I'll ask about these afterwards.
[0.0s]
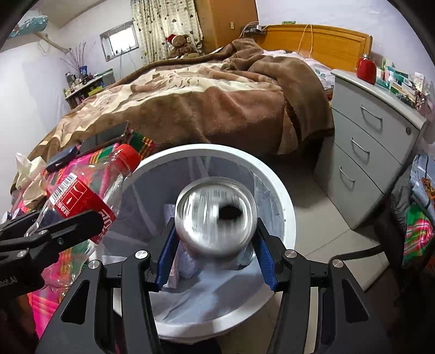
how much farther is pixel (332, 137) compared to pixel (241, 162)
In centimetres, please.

Relative to pixel (241, 162), pixel (332, 137) is further back by 33.0cm.

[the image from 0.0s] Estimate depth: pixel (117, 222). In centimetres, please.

Pixel (117, 222) sits 20.3cm from the camera.

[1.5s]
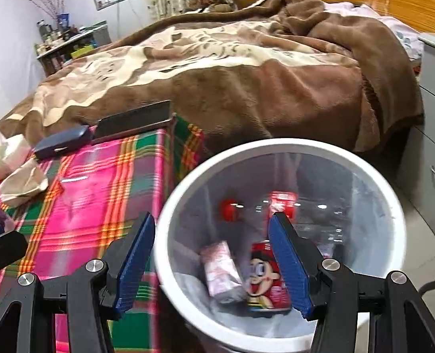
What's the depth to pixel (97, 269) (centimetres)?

From where the picture was taken, pixel (97, 269) is about 7.1cm away.

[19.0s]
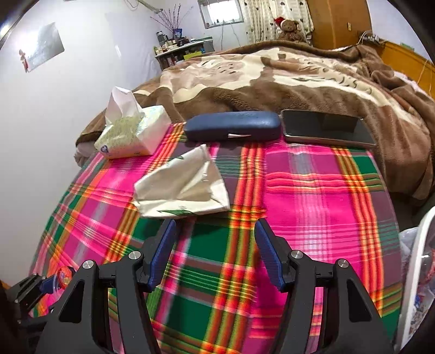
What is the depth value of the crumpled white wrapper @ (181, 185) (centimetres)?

From the viewpoint of this photo, the crumpled white wrapper @ (181, 185) is 16.9cm away.

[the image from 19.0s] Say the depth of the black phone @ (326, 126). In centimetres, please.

The black phone @ (326, 126) is at a depth of 19.5cm.

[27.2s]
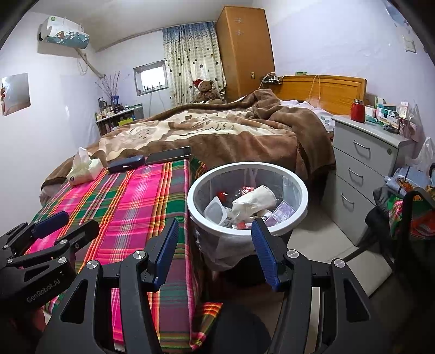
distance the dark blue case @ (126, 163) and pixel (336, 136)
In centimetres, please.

Taking depth into account, the dark blue case @ (126, 163) and pixel (336, 136) are 90.9cm apart.

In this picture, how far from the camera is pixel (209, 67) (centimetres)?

Relative to the camera, pixel (209, 67) sits at a depth of 224.6cm.

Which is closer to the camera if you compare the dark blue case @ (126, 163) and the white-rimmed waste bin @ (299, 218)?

Weighing the dark blue case @ (126, 163) against the white-rimmed waste bin @ (299, 218) for camera distance, the nearer is the white-rimmed waste bin.

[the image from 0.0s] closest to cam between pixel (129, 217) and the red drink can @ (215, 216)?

Between pixel (129, 217) and the red drink can @ (215, 216), the one more in the foreground is the red drink can @ (215, 216).

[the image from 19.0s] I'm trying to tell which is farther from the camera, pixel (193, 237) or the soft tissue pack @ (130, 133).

From the camera's viewpoint, the farther of pixel (193, 237) and the soft tissue pack @ (130, 133) is the soft tissue pack @ (130, 133).

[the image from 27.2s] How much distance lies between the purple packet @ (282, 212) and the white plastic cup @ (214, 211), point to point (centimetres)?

The real-world distance between the purple packet @ (282, 212) and the white plastic cup @ (214, 211) is approximately 13.3cm.

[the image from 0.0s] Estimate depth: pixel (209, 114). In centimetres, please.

The range from the camera to pixel (209, 114) is 51.6cm.

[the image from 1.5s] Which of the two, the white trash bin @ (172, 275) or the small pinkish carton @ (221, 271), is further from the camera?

Of the white trash bin @ (172, 275) and the small pinkish carton @ (221, 271), the one with the larger depth is the small pinkish carton.

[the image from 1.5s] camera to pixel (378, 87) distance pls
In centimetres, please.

Seen from the camera, pixel (378, 87) lies at a depth of 50.4cm.

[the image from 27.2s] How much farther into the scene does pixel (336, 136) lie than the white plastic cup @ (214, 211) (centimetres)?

Seen from the camera, pixel (336, 136) lies further off than the white plastic cup @ (214, 211) by about 30.7cm.

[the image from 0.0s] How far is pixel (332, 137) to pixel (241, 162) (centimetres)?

The actual distance between pixel (332, 137) and pixel (241, 162) is close to 58.2cm.

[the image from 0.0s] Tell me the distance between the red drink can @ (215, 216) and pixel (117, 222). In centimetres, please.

The direct distance between the red drink can @ (215, 216) and pixel (117, 222) works out to 18.1cm.

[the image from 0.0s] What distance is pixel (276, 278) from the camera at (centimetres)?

The distance between the lens and pixel (276, 278) is 6.2cm.

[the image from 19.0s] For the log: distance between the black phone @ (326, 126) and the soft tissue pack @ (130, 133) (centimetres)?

The soft tissue pack @ (130, 133) lies at a distance from the black phone @ (326, 126) of about 30.1cm.

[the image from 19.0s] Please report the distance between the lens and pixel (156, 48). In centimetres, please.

The depth at pixel (156, 48) is 164.4cm.

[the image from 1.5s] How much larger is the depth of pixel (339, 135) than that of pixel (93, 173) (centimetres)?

The camera's distance to pixel (339, 135) is greater than its distance to pixel (93, 173) by 26.2cm.

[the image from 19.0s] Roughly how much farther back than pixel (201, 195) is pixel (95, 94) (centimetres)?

The difference in camera distance, pixel (95, 94) minus pixel (201, 195), is 90.0cm.

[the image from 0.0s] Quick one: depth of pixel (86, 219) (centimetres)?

Pixel (86, 219) sits 8.6cm from the camera.

